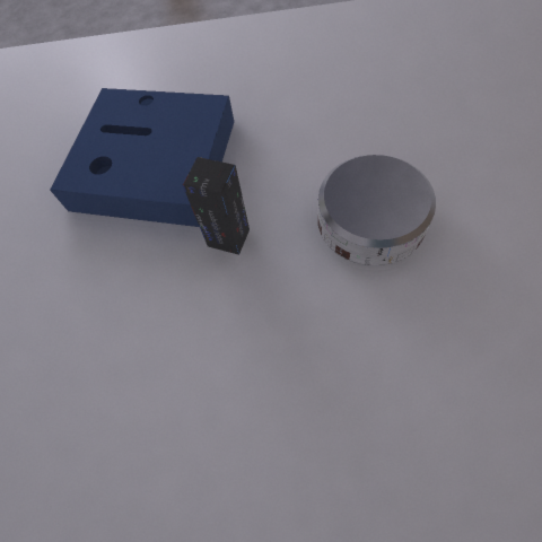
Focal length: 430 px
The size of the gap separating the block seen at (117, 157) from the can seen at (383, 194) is 3.7 in.
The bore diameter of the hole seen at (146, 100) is 0.5 in.
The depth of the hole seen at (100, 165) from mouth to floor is 0.5 in.
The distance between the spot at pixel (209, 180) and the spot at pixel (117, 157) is 5.0 in.
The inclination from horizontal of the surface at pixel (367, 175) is 0°.
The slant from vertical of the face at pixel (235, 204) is 0°.
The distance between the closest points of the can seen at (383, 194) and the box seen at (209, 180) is 2.2 in.
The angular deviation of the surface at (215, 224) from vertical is 0°.
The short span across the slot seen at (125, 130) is 0.4 in.
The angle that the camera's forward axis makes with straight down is 28°.
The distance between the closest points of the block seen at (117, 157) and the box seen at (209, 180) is 0.5 in.
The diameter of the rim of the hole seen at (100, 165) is 0.8 in.
